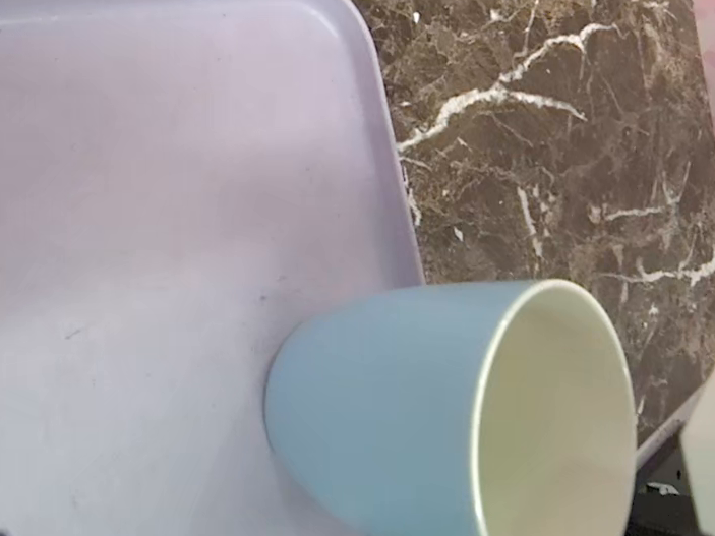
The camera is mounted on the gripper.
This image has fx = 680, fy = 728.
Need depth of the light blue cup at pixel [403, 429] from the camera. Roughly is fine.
19 centimeters

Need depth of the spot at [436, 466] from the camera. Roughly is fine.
18 centimeters

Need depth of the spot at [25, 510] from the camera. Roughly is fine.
20 centimeters

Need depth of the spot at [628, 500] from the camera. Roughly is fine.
23 centimeters

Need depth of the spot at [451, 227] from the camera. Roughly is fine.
33 centimeters

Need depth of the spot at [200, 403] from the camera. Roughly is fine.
24 centimeters

